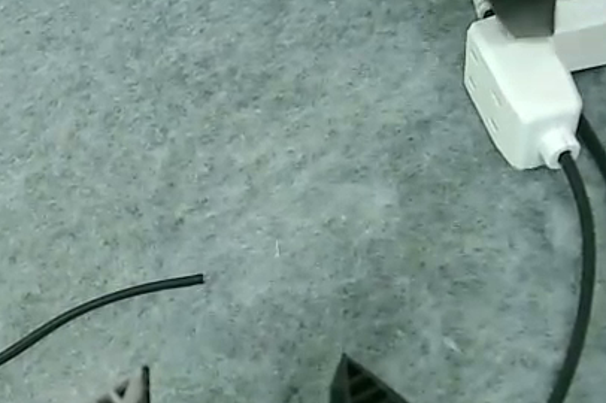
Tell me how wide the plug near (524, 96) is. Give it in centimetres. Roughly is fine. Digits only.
3
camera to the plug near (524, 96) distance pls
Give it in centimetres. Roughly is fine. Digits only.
22
